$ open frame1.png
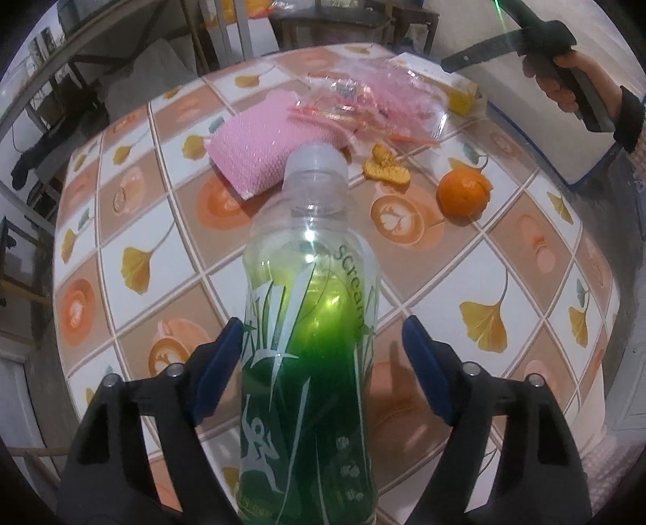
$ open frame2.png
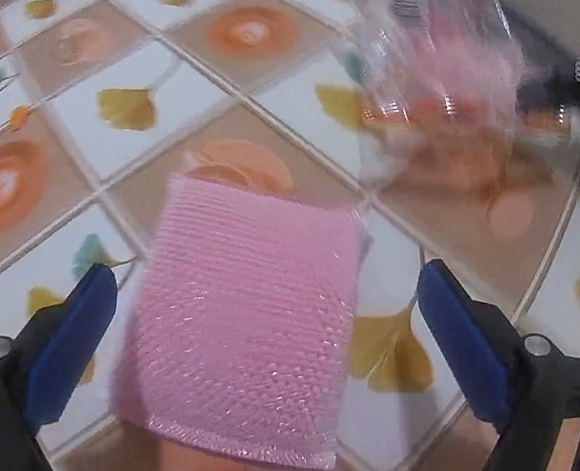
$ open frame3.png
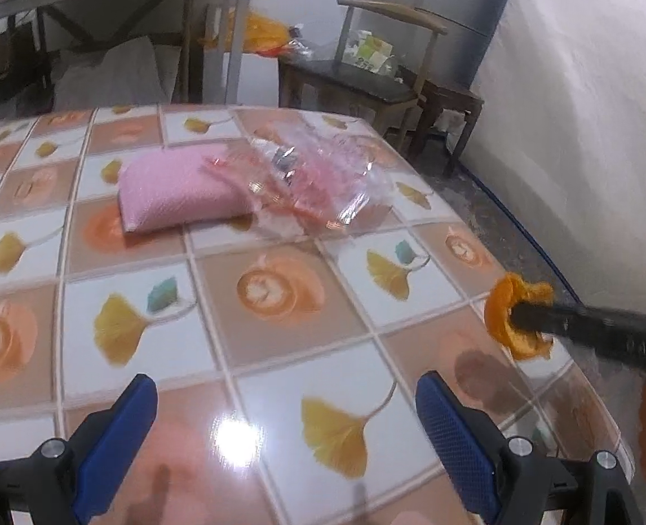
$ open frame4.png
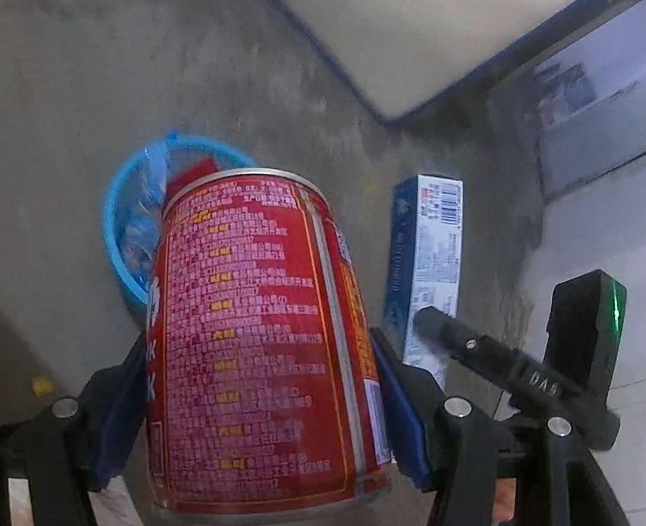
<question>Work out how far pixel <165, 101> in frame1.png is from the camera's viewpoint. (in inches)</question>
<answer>10.5 inches.</answer>
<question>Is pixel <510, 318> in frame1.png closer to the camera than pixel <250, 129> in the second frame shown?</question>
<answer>Yep.</answer>
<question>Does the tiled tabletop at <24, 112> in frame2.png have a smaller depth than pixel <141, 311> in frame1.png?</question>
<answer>Nope.</answer>
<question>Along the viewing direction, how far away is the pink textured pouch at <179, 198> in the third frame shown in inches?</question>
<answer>9.6 inches.</answer>
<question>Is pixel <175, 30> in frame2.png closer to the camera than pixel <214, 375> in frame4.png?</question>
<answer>Nope.</answer>
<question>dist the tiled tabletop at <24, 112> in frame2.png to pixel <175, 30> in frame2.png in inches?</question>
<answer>5.0 inches.</answer>
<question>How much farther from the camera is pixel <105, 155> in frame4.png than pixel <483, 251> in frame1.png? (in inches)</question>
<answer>15.8 inches.</answer>
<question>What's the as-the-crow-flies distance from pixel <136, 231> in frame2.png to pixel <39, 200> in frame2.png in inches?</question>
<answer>2.5 inches.</answer>
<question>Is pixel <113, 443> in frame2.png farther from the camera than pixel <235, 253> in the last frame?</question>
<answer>Yep.</answer>
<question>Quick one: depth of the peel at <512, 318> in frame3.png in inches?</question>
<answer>7.9 inches.</answer>
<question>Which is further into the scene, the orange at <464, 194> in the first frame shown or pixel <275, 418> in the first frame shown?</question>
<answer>The orange at <464, 194> in the first frame shown.</answer>
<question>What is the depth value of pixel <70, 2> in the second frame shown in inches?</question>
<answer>10.8 inches.</answer>
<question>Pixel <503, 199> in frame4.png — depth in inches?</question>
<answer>64.1 inches.</answer>
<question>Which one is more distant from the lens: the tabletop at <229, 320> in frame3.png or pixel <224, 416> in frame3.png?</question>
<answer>The tabletop at <229, 320> in frame3.png.</answer>
